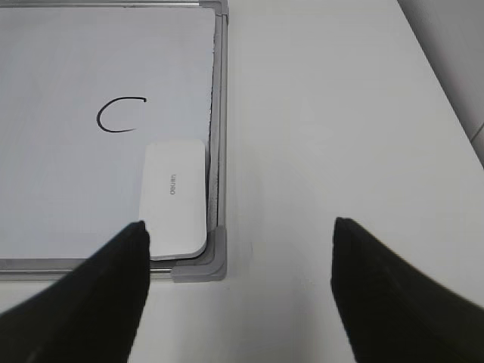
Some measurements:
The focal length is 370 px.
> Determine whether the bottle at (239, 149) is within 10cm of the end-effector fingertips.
I can't spot any bottle.
